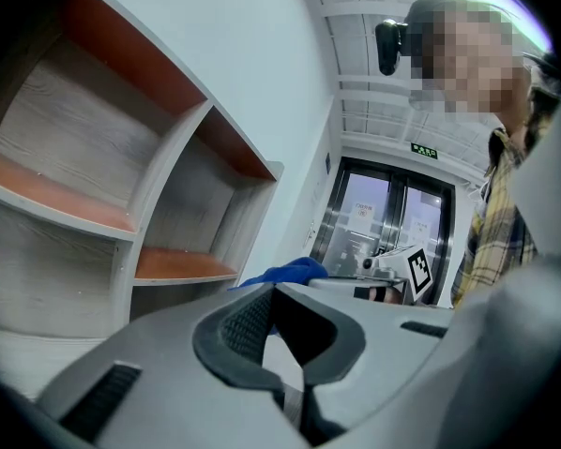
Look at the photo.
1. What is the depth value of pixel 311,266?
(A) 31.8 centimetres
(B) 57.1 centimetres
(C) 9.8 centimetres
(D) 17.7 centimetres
(D)
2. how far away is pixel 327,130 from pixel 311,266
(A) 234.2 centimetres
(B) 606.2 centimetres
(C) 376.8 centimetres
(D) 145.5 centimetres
(D)
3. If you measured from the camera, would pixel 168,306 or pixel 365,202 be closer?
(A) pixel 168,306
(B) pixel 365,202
(A)
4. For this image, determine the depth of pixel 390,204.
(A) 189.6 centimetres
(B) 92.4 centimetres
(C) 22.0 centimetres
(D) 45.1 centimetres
(A)
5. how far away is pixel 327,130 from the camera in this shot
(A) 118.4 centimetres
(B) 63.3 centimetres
(A)
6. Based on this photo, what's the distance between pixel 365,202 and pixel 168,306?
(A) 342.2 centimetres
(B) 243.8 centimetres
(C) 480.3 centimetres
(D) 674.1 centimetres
(B)
